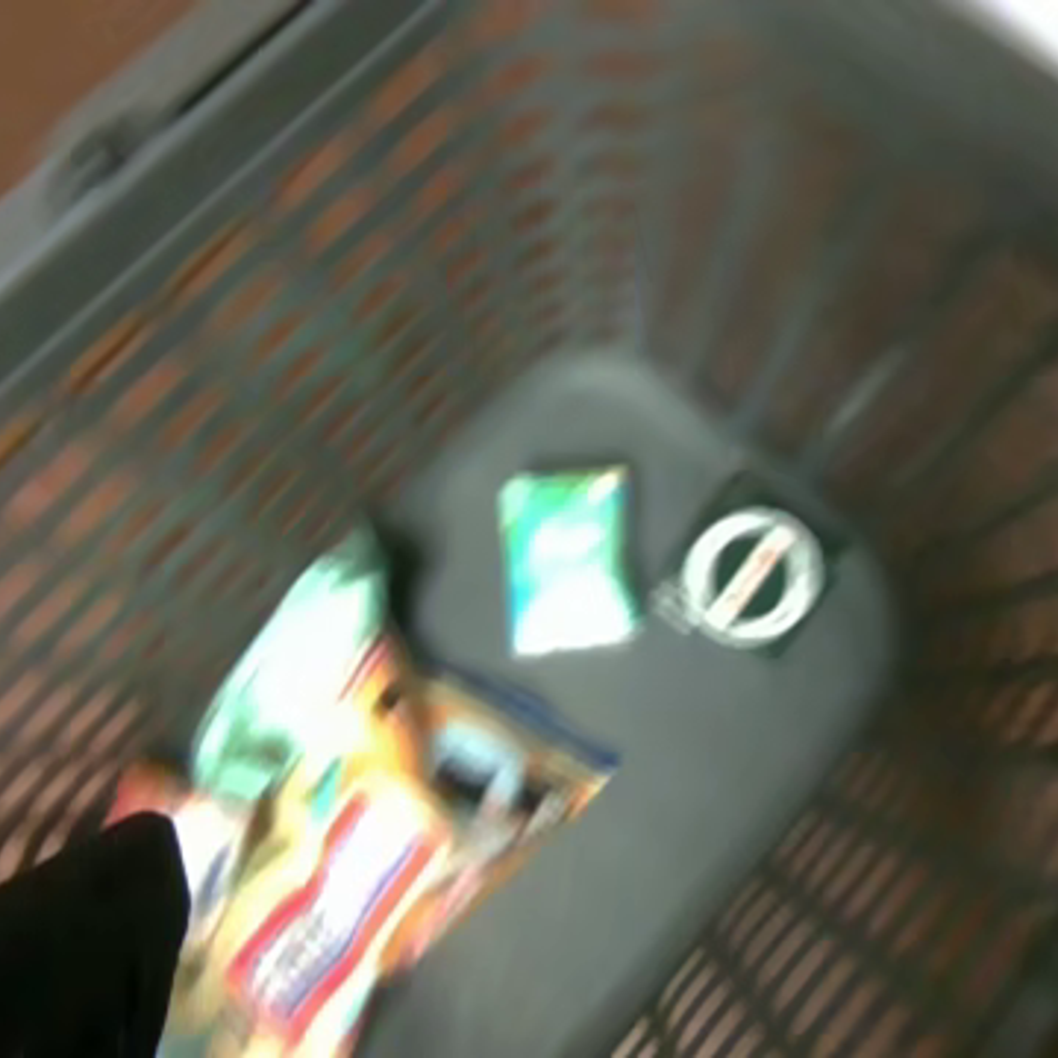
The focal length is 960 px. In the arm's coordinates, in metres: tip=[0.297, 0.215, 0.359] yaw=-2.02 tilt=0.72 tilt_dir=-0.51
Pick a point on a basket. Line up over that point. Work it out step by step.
Basket: at (703, 239)
Going straight down, the gripper lands at: (594, 803)
Gap right in the image ~ 0.035 m
Gap up in the image ~ 0.207 m
Image right, in the arm's axes = (cos(yaw), sin(yaw)) = (cos(-2.02), sin(-2.02)) = (-0.434, -0.901)
Image up, in the arm's axes = (-sin(yaw), cos(yaw)) = (0.901, -0.434)
Move = gap right * image right + gap up * image up = 0.035 * (-0.434, -0.901) + 0.207 * (0.901, -0.434) = (0.171, -0.121) m
New position = tip + move = (0.297, 0.215) + (0.171, -0.121) = (0.468, 0.094) m
Length of the move = sqrt(0.171**2 + (-0.121)**2) = 0.209 m
Lined up to begin with (within 0.02 m)? 0.209 >= 0.02, so no
